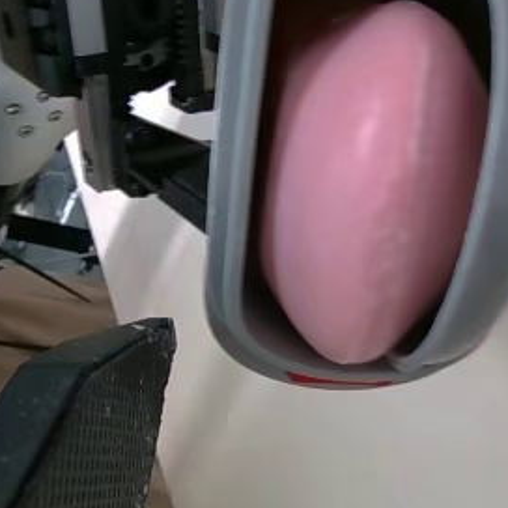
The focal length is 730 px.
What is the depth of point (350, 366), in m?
0.090
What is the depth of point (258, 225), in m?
0.089
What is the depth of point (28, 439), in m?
0.064
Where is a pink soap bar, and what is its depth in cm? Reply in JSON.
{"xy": [381, 111], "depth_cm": 7.2}
